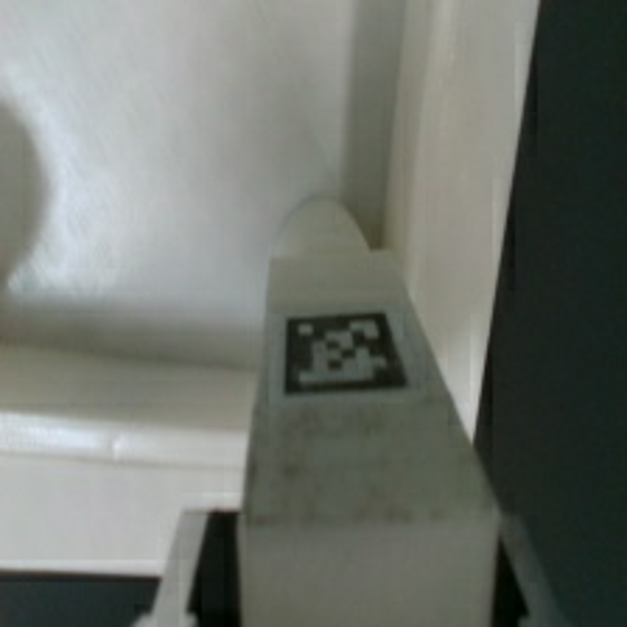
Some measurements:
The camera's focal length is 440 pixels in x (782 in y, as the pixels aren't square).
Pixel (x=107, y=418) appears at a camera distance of 12.3 cm.
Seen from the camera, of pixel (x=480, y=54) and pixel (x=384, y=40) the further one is pixel (x=384, y=40).
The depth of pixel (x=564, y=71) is 14.3 cm.
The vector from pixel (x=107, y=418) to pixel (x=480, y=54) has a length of 11.3 cm.
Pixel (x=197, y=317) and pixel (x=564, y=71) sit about 12.7 cm from each other.
